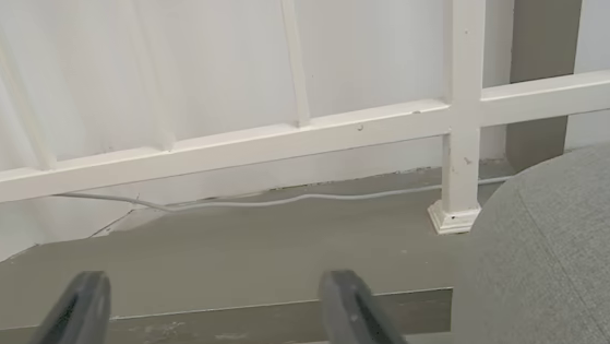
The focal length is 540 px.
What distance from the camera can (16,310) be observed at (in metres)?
0.721

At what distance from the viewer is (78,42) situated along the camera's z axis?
88.3cm

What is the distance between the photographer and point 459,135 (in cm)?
72.6

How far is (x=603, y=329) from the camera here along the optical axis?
0.282m

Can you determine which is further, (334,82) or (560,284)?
(334,82)

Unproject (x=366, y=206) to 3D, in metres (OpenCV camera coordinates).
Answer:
(0.093, 0.056, 0.859)

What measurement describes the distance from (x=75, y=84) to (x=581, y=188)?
80.6 cm

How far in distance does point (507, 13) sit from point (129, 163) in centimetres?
61.8

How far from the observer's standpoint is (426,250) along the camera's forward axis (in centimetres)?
73.9

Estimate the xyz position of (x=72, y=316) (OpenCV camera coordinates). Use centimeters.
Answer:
(-3.9, 2.4, 8.3)

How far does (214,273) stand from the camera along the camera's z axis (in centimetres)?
75.1

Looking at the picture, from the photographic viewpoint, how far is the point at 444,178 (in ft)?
2.531

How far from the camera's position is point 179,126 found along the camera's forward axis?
962 millimetres

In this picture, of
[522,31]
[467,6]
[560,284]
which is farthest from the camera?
[522,31]

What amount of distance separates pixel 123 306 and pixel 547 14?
2.411ft

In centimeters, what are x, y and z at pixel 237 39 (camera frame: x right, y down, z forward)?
(-11.2, -21.6, 90.6)

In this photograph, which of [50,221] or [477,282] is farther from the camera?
[50,221]

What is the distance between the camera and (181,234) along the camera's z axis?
862mm

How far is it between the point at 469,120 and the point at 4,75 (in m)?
0.604

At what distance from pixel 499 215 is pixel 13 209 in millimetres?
786

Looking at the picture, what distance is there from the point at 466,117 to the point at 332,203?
0.833 ft

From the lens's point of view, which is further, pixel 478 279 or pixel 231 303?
pixel 231 303

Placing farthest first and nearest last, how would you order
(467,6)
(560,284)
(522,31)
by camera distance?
(522,31), (467,6), (560,284)
